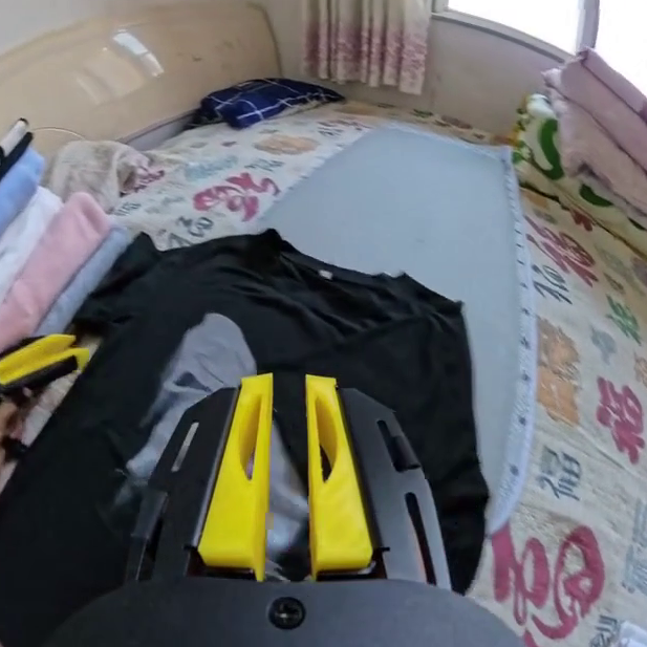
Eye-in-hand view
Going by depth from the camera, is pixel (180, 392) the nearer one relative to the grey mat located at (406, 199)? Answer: Yes.
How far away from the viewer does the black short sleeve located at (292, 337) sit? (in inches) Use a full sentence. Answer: The distance between the lens and the black short sleeve located at (292, 337) is 19.7 in.
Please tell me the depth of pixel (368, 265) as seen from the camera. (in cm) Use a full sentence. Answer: Measured from the camera, pixel (368, 265) is 63.8 cm away.
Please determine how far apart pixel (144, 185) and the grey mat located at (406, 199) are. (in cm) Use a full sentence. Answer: The estimated distance from the grey mat located at (406, 199) to pixel (144, 185) is 94.5 cm.
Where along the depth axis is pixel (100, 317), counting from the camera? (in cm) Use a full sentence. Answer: The estimated depth of pixel (100, 317) from the camera is 51.8 cm.
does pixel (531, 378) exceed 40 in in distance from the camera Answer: No.
